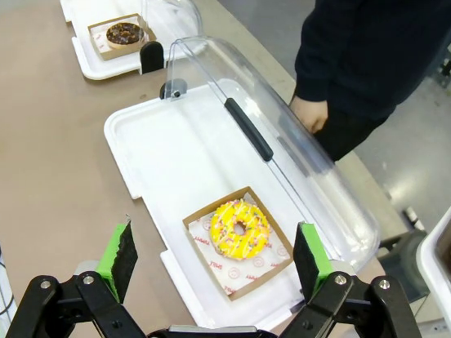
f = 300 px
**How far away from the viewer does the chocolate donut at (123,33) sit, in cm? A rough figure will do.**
67 cm

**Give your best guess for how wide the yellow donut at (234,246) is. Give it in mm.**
90 mm

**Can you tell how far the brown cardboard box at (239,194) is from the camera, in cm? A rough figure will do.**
48 cm

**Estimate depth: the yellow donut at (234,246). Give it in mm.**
426 mm

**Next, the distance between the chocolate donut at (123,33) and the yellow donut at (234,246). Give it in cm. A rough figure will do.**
55 cm

